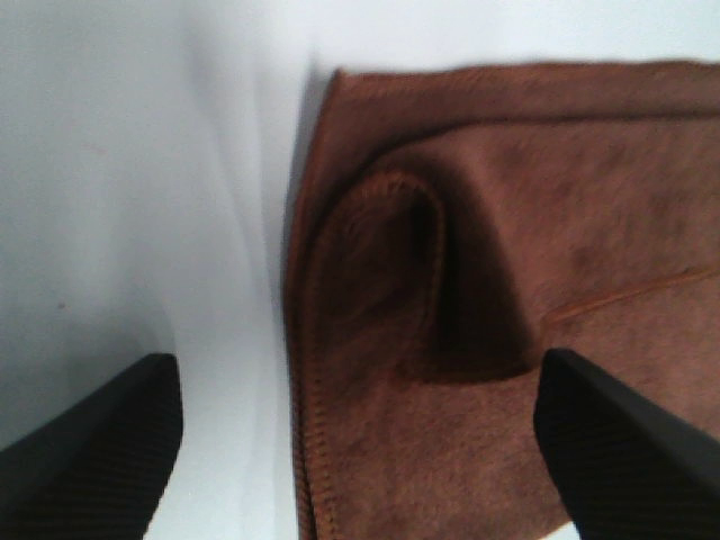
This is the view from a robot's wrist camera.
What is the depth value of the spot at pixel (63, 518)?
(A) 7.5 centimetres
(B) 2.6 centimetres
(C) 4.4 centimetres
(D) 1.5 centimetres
A
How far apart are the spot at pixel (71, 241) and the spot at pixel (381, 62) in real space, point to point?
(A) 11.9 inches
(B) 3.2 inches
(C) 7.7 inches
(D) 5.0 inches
B
